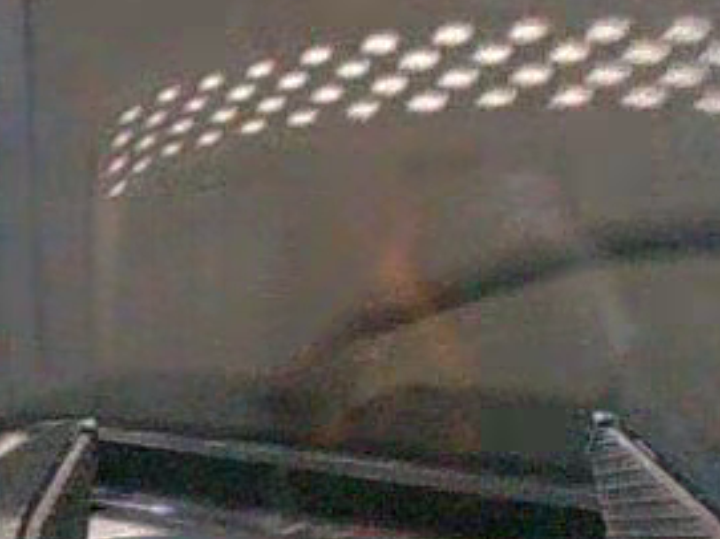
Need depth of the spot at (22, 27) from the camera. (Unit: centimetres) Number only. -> 41.6
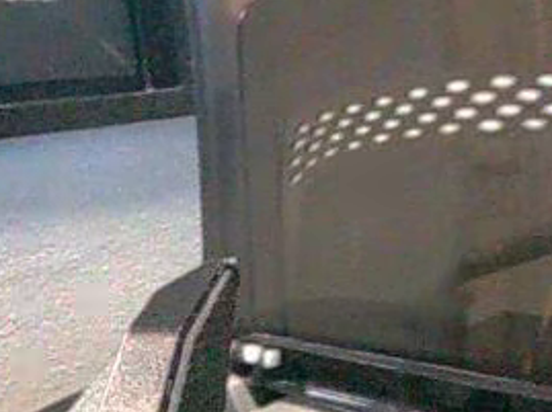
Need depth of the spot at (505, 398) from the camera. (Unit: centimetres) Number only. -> 37.7
